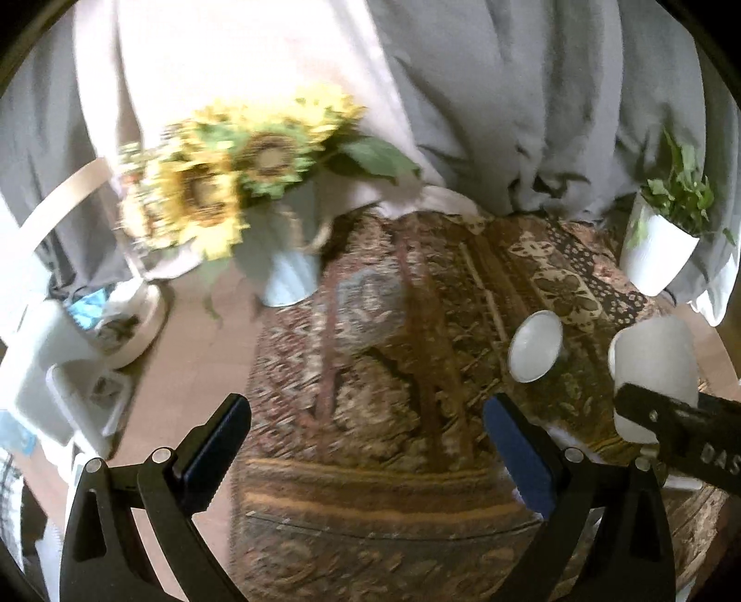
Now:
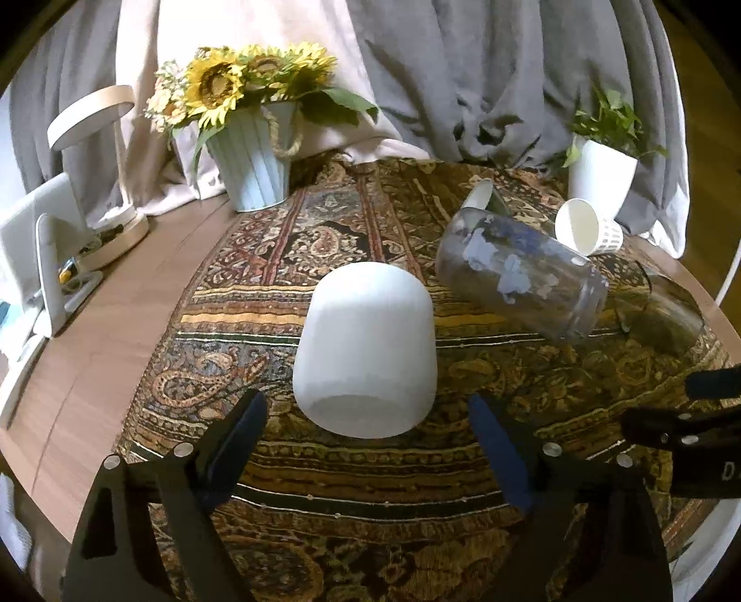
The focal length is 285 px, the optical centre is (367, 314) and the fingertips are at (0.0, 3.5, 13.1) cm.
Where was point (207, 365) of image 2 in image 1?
[289, 553]
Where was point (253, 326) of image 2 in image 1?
[321, 517]
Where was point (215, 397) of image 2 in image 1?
[306, 580]
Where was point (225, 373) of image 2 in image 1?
[308, 561]
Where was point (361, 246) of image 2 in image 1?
[414, 402]
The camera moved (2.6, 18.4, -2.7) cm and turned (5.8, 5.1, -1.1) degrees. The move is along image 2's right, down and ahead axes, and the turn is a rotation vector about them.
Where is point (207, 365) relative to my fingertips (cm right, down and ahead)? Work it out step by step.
In image 1: (289, 553)
Lens distortion: too large to triangulate
Depth ≈ 17.3 cm
Right of the camera ≈ -11.1 cm
Down from the camera ≈ 3.5 cm
From the fingertips = (right, down, depth) − fingertips = (-11.1, 3.5, 17.3) − (0.0, 3.5, 13.1) = (-11.1, 0.0, 4.2) cm
Is that point where the fingertips would close? no
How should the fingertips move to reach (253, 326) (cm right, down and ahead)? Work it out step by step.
In image 1: (321, 517)
Lens distortion: too large to triangulate
Depth ≈ 20.1 cm
Right of the camera ≈ -8.5 cm
Down from the camera ≈ 0.9 cm
From the fingertips = (right, down, depth) − fingertips = (-8.5, 0.9, 20.1) − (0.0, 3.5, 13.1) = (-8.5, -2.6, 7.0) cm
Is that point where the fingertips would close? no
